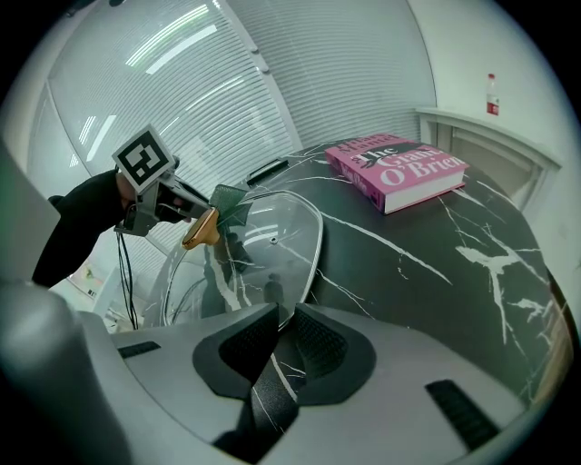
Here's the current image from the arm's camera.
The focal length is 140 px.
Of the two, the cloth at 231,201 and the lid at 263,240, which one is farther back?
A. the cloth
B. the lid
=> A.
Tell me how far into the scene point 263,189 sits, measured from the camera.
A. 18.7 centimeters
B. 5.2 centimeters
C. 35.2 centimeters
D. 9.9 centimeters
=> C.
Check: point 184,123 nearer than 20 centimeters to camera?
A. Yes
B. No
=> B.
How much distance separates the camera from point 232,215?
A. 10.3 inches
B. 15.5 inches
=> A.
